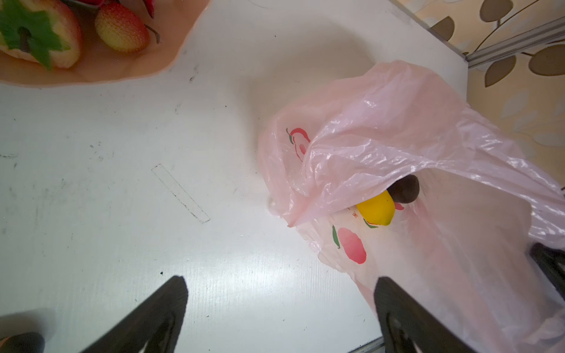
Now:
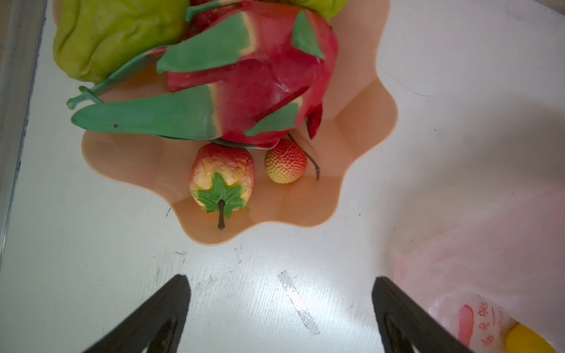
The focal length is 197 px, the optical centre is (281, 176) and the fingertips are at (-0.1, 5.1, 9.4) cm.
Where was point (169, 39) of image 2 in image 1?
out of view
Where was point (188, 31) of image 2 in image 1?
out of view
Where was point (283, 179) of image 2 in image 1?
[119, 40]
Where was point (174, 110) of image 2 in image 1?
out of view
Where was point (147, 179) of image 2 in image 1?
out of view
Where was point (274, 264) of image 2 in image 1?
[145, 158]
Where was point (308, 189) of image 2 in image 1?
[152, 55]
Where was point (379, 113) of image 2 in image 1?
out of view
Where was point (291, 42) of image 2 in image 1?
out of view
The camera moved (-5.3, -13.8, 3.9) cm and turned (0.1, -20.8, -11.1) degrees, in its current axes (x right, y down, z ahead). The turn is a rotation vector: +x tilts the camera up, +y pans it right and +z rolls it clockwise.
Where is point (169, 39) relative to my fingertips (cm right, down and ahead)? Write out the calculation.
In image 1: out of view, so can't triangulate
Estimated depth ≈ 13.0 cm
Right of the camera ≈ -7.4 cm
Down from the camera ≈ -8.5 cm
Offset = (right, down, depth) − fingertips = (-7.4, -8.5, 13.0) − (-0.1, 5.1, 9.4) = (-7.3, -13.6, 3.6) cm
If I closed now, would that point be between the fingertips? no
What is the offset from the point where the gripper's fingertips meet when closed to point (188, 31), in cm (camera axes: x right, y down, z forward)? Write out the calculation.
In image 1: out of view, so can't triangulate
Estimated depth ≈ 13.8 cm
Right of the camera ≈ -6.5 cm
Down from the camera ≈ -9.5 cm
Offset = (right, down, depth) − fingertips = (-6.5, -9.5, 13.8) − (-0.1, 5.1, 9.4) = (-6.4, -14.6, 4.4) cm
If I closed now, would that point be between the fingertips? no
